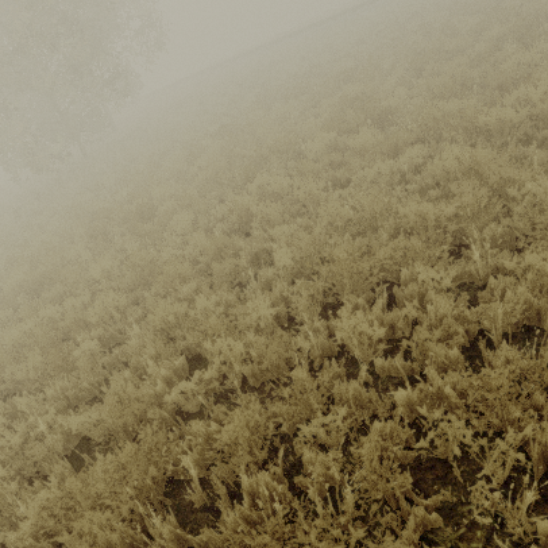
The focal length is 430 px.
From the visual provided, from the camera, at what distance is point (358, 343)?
4450 mm

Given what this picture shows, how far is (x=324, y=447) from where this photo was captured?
378 cm

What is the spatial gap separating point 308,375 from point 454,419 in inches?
48.0

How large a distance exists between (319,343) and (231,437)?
59.9 inches

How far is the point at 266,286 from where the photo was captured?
628 centimetres

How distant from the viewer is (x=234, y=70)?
109 ft

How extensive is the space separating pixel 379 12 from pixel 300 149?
21312 millimetres

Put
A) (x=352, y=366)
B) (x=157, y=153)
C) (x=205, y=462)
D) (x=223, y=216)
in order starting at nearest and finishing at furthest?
(x=205, y=462)
(x=352, y=366)
(x=223, y=216)
(x=157, y=153)

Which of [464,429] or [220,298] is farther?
[220,298]

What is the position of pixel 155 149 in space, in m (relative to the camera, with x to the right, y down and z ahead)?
(-4.91, -5.04, 17.64)

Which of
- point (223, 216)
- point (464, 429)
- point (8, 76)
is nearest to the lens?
point (464, 429)

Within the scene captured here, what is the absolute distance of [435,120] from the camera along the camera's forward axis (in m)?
8.33

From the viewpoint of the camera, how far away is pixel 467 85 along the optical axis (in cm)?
952

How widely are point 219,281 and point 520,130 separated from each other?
496 centimetres

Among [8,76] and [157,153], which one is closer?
[157,153]

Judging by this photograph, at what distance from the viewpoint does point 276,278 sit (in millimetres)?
6221

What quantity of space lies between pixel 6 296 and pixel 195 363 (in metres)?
6.44

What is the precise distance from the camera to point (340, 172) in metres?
8.12

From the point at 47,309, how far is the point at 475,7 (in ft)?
56.1

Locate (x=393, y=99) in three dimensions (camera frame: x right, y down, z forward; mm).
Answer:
(2716, -4067, 11120)

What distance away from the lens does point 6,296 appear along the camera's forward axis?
9202 mm

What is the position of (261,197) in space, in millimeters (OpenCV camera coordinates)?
(-316, -1502, 8925)

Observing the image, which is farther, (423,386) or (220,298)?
(220,298)
